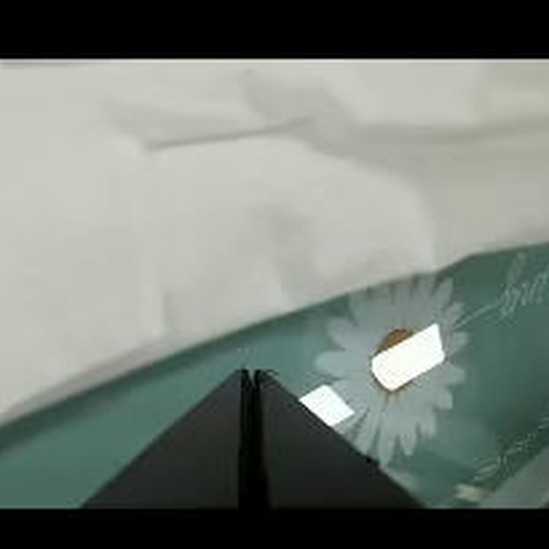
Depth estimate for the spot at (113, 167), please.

Around 278 mm.

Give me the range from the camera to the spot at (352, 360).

Around 368 mm.

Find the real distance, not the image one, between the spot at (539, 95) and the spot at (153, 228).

Around 292 mm.

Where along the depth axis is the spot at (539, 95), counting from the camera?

Around 439 mm.

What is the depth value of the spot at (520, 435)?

Around 463 mm.

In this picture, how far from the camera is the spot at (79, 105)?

Around 267 mm.

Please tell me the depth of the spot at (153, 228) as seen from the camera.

Around 292 mm.

